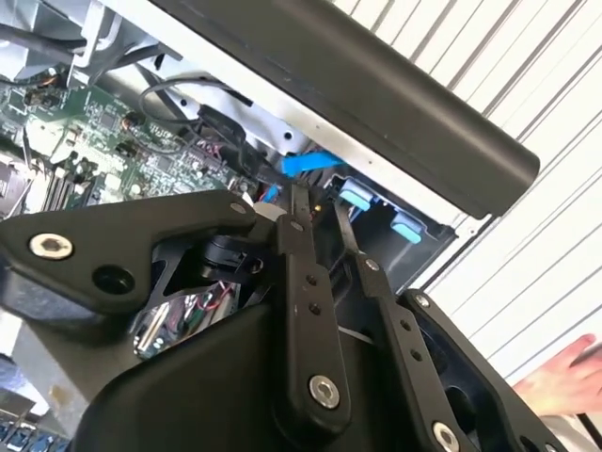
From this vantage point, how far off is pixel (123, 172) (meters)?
approximately 0.349 meters

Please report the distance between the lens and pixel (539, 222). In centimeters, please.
approximately 34.7 centimeters

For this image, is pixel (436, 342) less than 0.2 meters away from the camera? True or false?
true

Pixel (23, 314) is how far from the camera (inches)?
approximately 2.5 inches

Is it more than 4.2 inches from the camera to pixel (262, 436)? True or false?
false

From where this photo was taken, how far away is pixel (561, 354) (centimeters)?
approximately 53.0 centimeters

